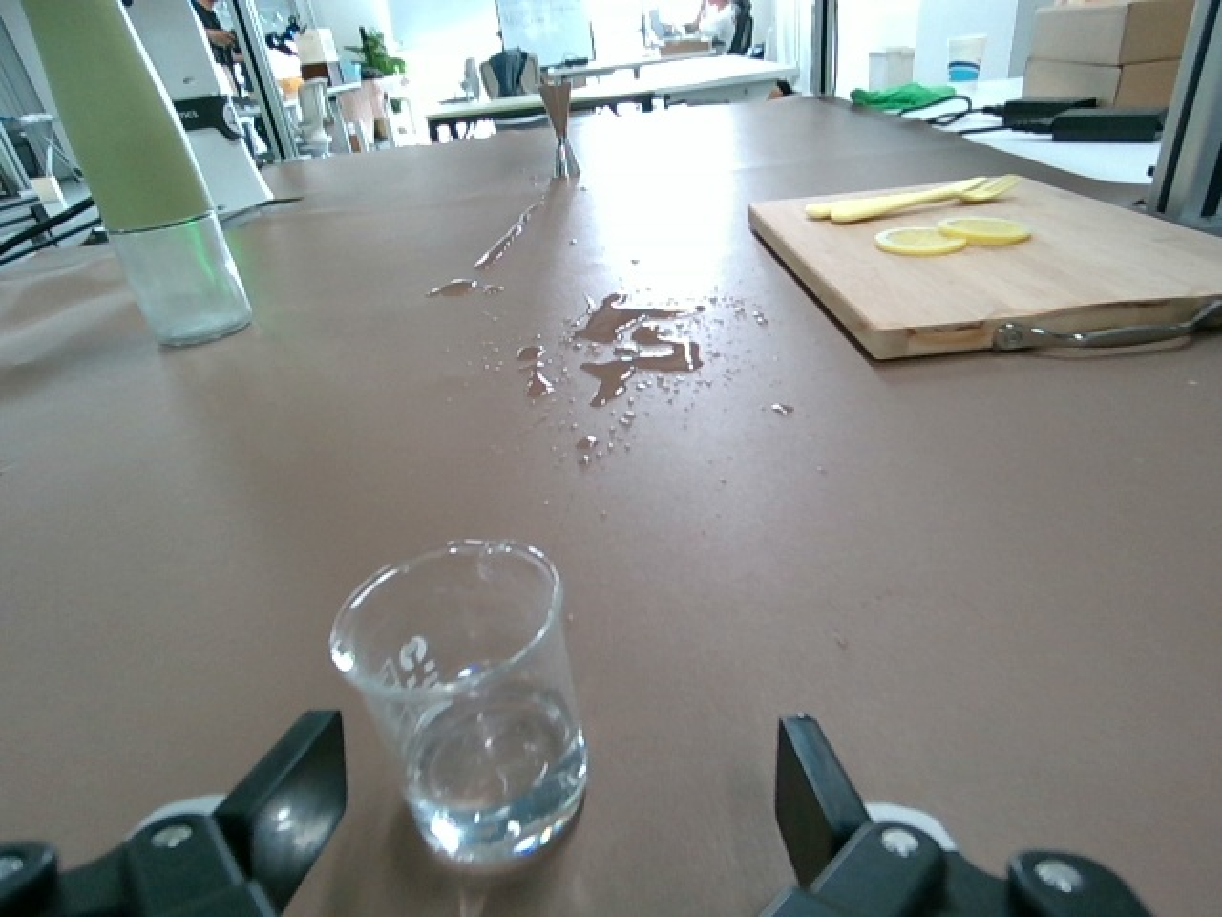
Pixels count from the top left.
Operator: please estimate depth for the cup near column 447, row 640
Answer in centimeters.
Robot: 19.3 centimeters
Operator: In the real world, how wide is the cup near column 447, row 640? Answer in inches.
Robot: 1.8 inches
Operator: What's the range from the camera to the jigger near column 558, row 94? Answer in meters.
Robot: 0.931 meters
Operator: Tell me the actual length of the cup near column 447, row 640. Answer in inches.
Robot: 3.0 inches
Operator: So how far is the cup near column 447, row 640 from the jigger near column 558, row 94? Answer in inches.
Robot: 35.4 inches
